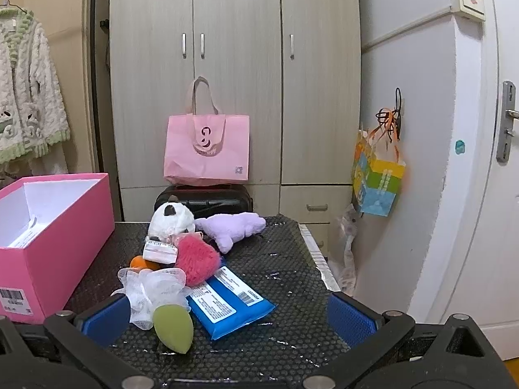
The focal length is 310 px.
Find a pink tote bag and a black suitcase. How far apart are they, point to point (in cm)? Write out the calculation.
Pink tote bag: pixel (205, 146), depth ≈ 111.6 cm
Black suitcase: pixel (205, 202), depth ≈ 109.9 cm
Gap in the image plane ≈ 21.2 cm
Depth gap = 111.6 - 109.9 = 1.7 cm
Total distance = sqrt(gap in the image plane^2 + depth gap^2) = sqrt(21.2^2 + 1.7^2) = 21.3 cm
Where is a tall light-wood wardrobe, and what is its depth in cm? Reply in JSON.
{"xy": [263, 18], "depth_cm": 101.0}
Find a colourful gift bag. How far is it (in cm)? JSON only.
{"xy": [379, 167], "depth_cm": 83.9}
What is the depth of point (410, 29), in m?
0.687
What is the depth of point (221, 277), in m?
0.397
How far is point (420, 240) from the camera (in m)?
0.756
